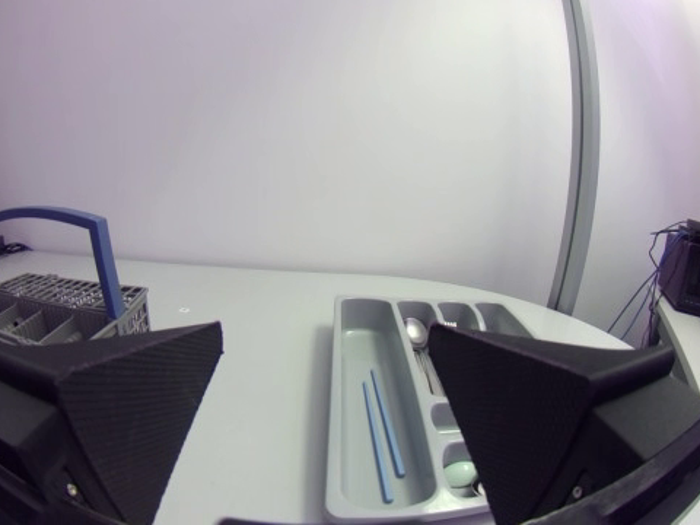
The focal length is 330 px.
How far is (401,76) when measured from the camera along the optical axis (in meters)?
0.711

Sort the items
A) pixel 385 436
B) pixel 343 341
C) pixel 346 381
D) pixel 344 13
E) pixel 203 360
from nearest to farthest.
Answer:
pixel 203 360
pixel 385 436
pixel 346 381
pixel 343 341
pixel 344 13

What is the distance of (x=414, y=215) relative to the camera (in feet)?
2.656

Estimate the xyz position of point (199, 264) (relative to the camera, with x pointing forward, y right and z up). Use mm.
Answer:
(800, -391, -9)

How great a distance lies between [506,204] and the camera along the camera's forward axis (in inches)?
32.26

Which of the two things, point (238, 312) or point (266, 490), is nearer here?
point (266, 490)

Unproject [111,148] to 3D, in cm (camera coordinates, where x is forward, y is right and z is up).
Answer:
(68.3, -63.8, 30.2)

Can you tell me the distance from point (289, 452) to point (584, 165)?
732 millimetres

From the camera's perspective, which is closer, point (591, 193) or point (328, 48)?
point (591, 193)

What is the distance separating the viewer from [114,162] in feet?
2.283

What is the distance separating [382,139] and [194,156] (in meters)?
0.463

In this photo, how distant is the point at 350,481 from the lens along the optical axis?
24.0 centimetres

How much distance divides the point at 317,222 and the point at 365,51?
442 millimetres

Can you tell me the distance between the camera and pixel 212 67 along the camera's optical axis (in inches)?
25.94

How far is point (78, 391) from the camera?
0.122ft

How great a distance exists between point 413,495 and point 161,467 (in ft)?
0.789

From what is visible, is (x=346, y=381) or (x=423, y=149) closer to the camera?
(x=346, y=381)

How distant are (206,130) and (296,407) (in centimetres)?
67.1

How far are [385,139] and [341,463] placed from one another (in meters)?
0.698

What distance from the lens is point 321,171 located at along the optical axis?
2.500ft

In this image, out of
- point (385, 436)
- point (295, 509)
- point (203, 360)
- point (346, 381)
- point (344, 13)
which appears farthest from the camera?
point (344, 13)

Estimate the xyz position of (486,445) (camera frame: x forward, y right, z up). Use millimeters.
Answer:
(69, 34, -46)

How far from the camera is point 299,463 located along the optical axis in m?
0.259
